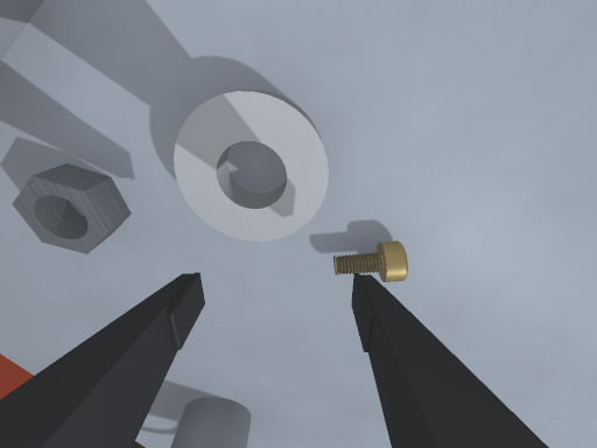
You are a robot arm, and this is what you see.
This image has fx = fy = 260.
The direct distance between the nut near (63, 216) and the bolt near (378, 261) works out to 17 centimetres.
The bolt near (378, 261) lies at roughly 14 centimetres from the camera.
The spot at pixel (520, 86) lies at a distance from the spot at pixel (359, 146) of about 7 centimetres.
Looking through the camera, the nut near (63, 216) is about 14 centimetres away.
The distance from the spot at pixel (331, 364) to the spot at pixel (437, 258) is 12 centimetres.
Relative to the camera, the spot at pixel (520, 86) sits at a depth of 11 centimetres.
